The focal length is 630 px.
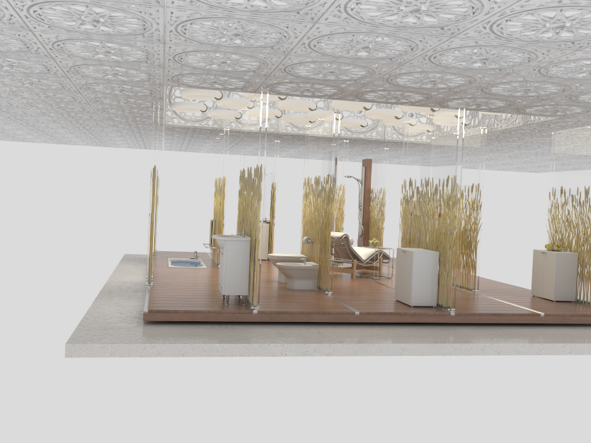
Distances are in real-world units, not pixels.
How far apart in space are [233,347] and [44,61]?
3985 millimetres

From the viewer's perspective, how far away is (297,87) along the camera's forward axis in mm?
8181

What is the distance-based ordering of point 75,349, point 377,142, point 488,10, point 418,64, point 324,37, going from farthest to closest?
point 377,142 > point 418,64 > point 75,349 > point 324,37 > point 488,10

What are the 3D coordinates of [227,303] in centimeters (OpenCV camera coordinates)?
(-83, 100, 770)

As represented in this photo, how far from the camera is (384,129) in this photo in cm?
1430

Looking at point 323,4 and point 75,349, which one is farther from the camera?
point 75,349

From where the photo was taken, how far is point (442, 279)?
26.6 feet

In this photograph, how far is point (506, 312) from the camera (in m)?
8.10

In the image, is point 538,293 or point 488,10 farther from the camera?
point 538,293

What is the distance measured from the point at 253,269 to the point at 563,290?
4.88m

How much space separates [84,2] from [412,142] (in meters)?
5.50

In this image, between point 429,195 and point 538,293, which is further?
point 538,293

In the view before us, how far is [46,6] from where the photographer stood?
5.08 meters

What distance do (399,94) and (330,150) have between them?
1261mm

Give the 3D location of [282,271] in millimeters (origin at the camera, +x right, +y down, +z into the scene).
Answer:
(-190, 741, 9328)

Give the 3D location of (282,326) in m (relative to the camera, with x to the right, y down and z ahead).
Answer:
(-0.16, 1.23, 7.34)

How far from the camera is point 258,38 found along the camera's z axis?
230 inches

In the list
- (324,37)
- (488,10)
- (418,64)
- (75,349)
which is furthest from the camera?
(418,64)

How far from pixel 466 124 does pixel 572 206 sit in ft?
11.5

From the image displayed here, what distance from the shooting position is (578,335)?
767 cm

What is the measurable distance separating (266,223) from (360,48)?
8.15 meters

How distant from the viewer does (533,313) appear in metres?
8.14

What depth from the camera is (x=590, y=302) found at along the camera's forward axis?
29.7 ft
